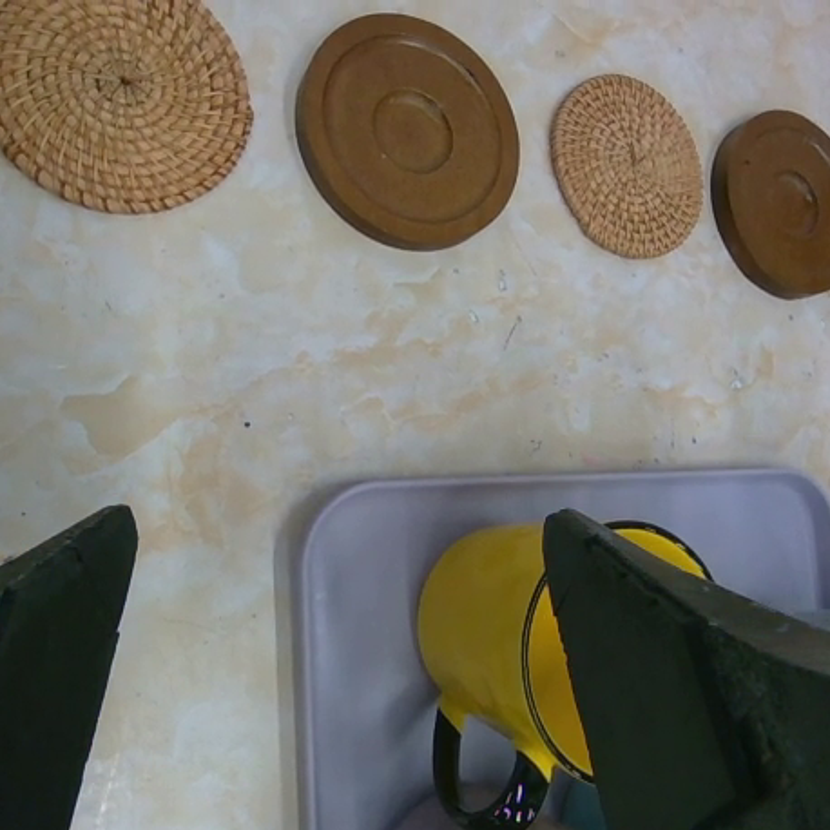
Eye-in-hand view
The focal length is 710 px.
Would the brown disc @ 408,136 go between two walls 21 centimeters apart?
[A] Yes
[B] No
-> A
Depth-wise, which is further back, the brown disc @ 408,136 or the yellow mug?
[A] the yellow mug
[B] the brown disc
-> B
